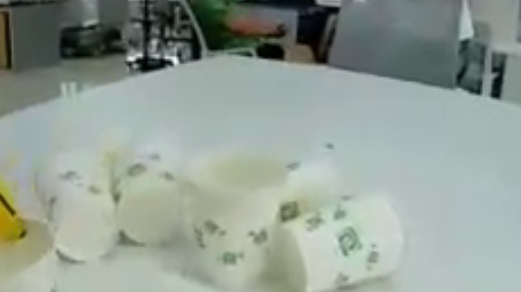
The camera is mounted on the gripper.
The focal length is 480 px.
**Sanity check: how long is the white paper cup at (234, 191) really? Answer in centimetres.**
Somewhere around 10.1 centimetres.

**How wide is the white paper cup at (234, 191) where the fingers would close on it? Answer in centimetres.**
Approximately 6.2 centimetres.

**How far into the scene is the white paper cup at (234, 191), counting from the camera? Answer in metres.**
It's roughly 0.313 metres from the lens.

